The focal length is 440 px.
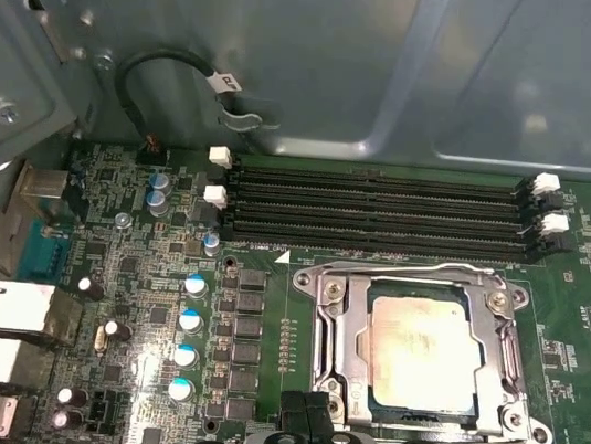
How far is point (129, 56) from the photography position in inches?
6.36

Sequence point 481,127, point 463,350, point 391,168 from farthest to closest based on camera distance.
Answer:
point 391,168 → point 481,127 → point 463,350

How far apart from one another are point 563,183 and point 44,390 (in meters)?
0.250

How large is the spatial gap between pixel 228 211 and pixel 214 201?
1.1 cm

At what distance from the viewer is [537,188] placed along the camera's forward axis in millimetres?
201

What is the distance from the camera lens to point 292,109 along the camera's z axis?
0.634 feet

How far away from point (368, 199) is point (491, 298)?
0.067 meters

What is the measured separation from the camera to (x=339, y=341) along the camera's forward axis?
17.2 centimetres

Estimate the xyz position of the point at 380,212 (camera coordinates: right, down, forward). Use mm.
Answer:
(39, -4, 202)

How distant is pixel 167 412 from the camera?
0.525 ft

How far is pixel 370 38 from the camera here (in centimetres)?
15.7

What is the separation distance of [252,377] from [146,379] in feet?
0.135

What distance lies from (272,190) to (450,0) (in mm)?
100

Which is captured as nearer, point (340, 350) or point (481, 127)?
point (340, 350)

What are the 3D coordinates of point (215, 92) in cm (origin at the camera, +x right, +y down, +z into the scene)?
(-3.3, -5.3, 18.1)

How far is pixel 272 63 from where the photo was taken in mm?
170

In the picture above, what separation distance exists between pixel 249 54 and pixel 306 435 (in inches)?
5.22

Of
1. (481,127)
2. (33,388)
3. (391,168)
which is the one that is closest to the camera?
(33,388)

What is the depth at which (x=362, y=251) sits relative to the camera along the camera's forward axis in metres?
0.195

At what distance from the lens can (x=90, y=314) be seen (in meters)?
0.174

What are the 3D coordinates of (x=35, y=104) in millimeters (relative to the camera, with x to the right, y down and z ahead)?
(-85, -38, 141)

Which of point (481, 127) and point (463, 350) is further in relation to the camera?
point (481, 127)

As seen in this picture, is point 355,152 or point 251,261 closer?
point 251,261
